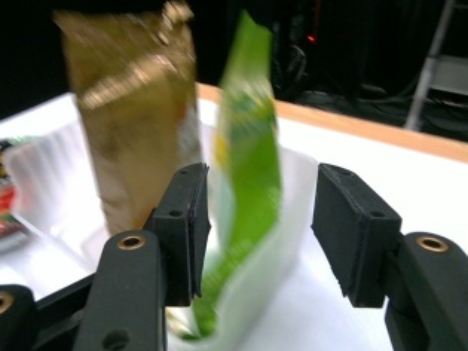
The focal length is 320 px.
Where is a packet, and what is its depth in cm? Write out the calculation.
Position in the image: (128, 49)
Opposite edges: (82, 123), (196, 113)
Size in the image = sqrt((196 - 82)^2 + (123 - 113)^2) = 114 px
Physical size: about 6.6 cm
Depth = focal length * physical size / size in the image = 320 * 6.6 / 114 = 18.5 cm
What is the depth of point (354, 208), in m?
0.077
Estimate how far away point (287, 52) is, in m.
1.873
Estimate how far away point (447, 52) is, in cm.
144.5
